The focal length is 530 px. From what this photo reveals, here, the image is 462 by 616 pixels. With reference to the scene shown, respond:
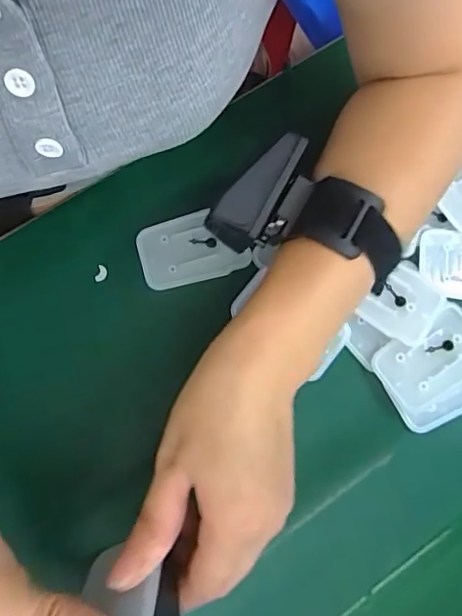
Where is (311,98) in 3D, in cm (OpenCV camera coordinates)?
(5.6, -14.5, 35.1)

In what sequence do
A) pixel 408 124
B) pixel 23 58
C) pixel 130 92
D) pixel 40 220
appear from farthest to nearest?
pixel 40 220
pixel 408 124
pixel 130 92
pixel 23 58

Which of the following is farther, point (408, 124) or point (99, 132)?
point (408, 124)

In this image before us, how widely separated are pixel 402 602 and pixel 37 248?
32.6 cm

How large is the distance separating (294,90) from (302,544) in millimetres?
306

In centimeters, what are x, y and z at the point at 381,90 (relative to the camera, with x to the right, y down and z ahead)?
(8.0, -11.7, 27.1)

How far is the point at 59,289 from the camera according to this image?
37.1 cm

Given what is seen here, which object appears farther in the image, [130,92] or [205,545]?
[205,545]

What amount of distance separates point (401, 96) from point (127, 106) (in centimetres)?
14.1

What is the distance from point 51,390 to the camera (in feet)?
1.199

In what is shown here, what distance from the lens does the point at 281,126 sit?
35.8cm

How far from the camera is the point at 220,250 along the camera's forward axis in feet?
1.130

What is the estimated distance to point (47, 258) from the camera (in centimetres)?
36.8

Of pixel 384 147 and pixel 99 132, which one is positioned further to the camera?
pixel 384 147

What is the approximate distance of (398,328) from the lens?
32.8cm

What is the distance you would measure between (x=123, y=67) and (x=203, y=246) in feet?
0.496

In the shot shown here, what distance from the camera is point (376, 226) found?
10.04 inches

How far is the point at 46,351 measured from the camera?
1.206ft

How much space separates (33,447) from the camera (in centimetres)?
35.5

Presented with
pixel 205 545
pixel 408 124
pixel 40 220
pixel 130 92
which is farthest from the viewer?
pixel 40 220

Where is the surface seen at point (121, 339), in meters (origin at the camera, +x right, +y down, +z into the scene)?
(-0.077, 0.020, 0.379)

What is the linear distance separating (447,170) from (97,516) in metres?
0.296

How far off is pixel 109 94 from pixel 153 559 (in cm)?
19.9
